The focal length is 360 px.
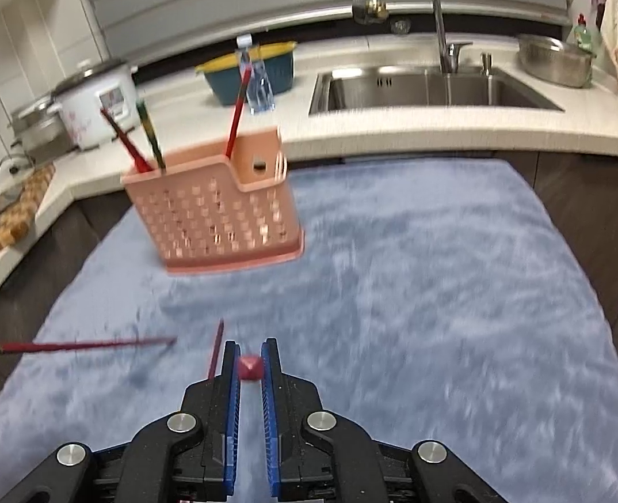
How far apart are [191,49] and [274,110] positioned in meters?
0.587

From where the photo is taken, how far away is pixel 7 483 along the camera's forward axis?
0.202 meters

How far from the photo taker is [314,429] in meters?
0.071

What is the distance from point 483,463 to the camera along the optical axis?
202 millimetres

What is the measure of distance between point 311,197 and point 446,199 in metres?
0.196

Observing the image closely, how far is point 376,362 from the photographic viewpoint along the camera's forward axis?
0.288 meters

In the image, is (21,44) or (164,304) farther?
(21,44)

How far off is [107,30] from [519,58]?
140.8cm

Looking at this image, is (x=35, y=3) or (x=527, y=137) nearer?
(x=527, y=137)

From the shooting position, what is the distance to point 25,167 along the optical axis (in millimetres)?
968

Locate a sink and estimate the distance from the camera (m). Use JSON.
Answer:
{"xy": [433, 87], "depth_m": 0.931}

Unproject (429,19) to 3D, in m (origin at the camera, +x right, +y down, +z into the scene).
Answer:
(0.423, -0.747, 0.938)

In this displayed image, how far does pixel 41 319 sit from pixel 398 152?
2.570ft

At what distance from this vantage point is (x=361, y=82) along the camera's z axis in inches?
37.89

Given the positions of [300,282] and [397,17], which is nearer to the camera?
[300,282]

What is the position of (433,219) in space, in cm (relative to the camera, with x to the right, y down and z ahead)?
(15.6, -4.0, 42.6)

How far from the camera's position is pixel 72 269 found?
696 mm

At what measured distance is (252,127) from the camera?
0.683m
